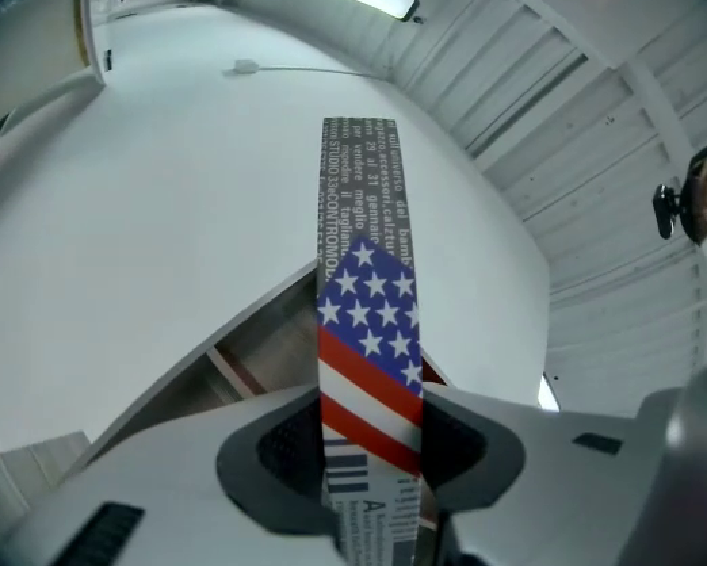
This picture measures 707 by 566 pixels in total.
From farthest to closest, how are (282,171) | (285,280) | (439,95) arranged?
1. (439,95)
2. (282,171)
3. (285,280)

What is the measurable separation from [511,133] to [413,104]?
0.80 m

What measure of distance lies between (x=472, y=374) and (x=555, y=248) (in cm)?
158.9

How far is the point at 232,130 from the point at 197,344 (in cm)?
63.8

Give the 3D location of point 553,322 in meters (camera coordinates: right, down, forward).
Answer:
(2.014, 0.421, 1.526)

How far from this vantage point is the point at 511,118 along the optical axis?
97.5 centimetres

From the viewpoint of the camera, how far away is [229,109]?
54.3cm

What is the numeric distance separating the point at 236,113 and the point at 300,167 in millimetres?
359

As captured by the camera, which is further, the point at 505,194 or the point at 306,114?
the point at 505,194

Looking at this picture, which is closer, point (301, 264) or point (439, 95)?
point (301, 264)

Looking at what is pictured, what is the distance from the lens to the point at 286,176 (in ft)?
1.75

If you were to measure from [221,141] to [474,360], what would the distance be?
103.3 centimetres

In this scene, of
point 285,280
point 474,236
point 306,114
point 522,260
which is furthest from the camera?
point 522,260

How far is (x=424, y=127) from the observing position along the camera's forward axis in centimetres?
112.3

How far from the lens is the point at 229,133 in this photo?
50.8 centimetres

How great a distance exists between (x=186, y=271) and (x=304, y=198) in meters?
0.34

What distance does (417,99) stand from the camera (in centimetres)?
133.5

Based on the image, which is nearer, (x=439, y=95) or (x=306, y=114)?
(x=306, y=114)

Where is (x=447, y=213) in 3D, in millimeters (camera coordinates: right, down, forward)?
(400, -299, 793)

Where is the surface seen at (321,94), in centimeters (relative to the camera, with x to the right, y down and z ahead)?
(-17.3, -93.7, 79.5)

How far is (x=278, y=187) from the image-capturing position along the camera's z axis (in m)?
0.51

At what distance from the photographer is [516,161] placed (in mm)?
1134

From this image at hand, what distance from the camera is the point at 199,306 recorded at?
1.139 feet
